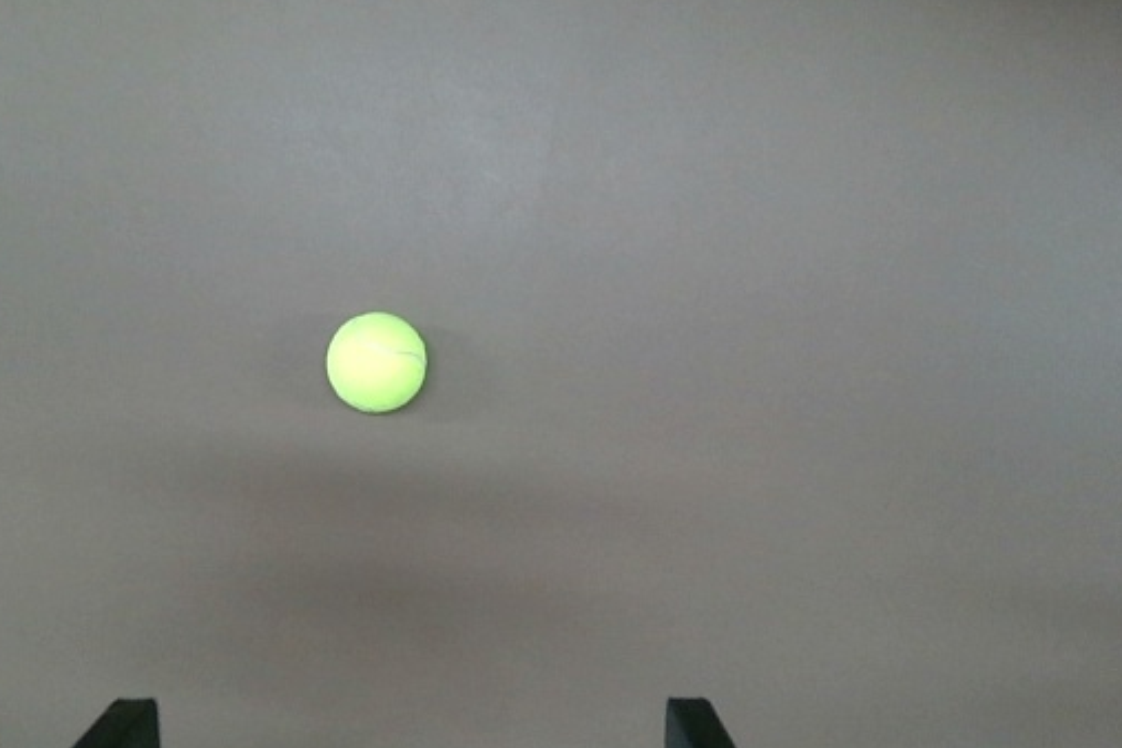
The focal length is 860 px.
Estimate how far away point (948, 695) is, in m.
0.64
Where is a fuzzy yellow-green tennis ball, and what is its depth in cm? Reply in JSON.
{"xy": [377, 361], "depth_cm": 55.1}
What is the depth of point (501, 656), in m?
0.64
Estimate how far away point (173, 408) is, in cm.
61.1
